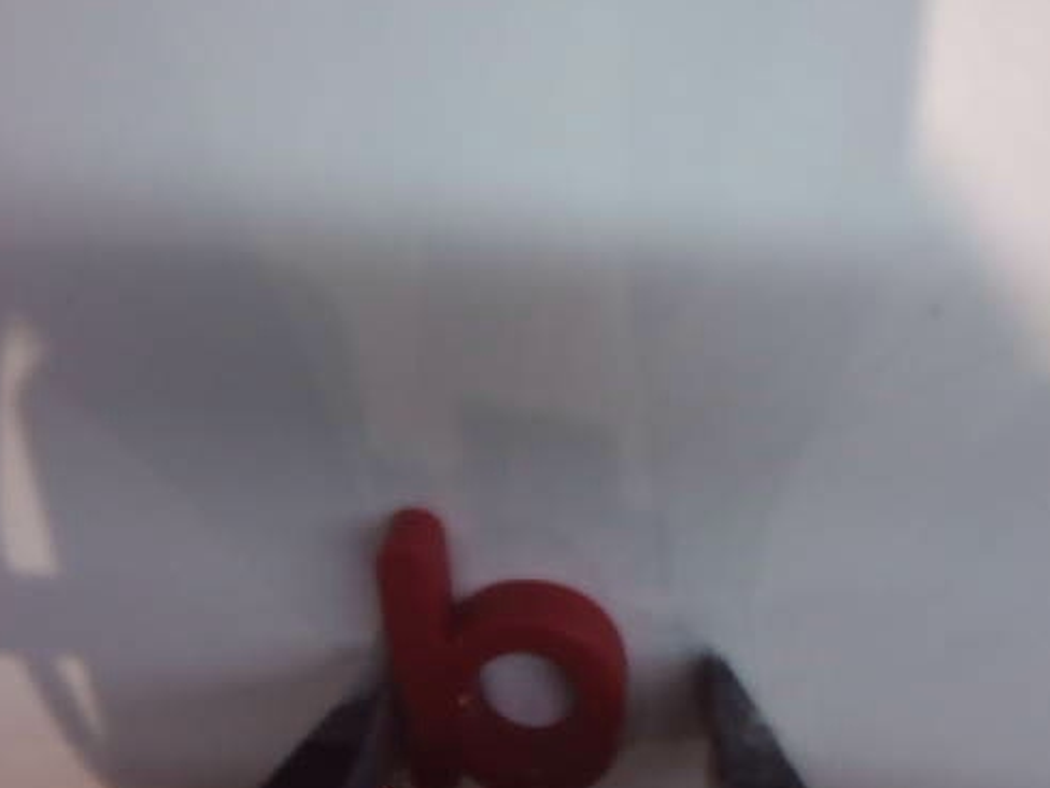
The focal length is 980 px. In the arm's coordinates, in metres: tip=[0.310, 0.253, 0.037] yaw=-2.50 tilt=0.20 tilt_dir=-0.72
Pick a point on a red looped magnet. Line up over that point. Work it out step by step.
Red looped magnet: pixel (493, 672)
Spot straight below the gripper: (555, 681)
Offset right in the picture ≈ -0.005 m
Offset up in the picture ≈ 0.001 m
Picture right, in the arm's axes = (cos(yaw), sin(yaw)) = (cos(-2.50), sin(-2.50)) = (-0.801, -0.598)
Picture up, in the arm's axes = (-sin(yaw), cos(yaw)) = (0.598, -0.801)
Move = offset right × picture right + offset up × picture up = -0.005 × (-0.801, -0.598) + 0.001 × (0.598, -0.801) = (0.005, 0.002) m
Target = tip + move = (0.310, 0.253) + (0.005, 0.002) = (0.315, 0.255) m
Length of the move = √(0.005² + 0.002²) = 0.005 m
Lined up before the move (within 0.02 m)? 0.005 < 0.02, so yes
